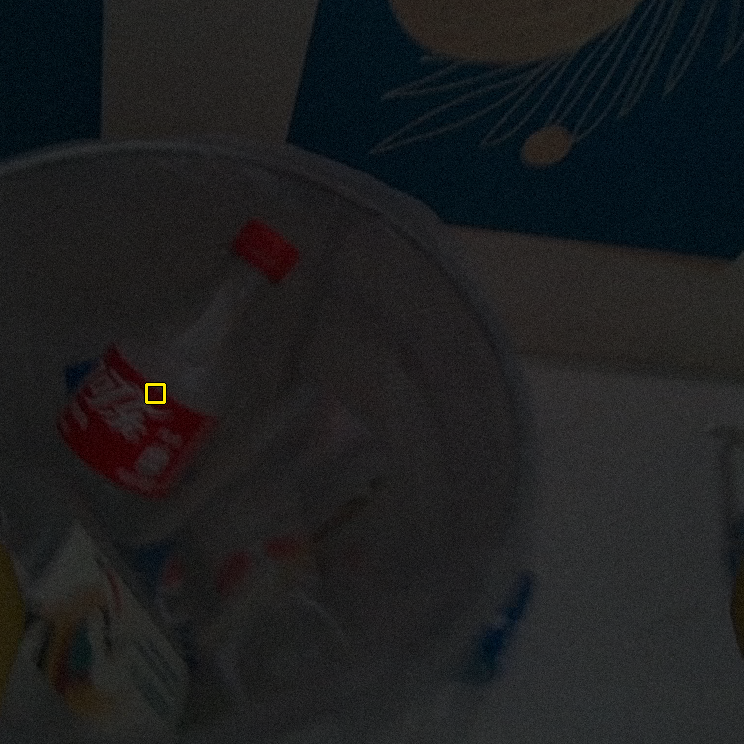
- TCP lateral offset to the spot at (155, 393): left 9.2 cm
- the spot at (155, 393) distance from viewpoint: 32.9 cm
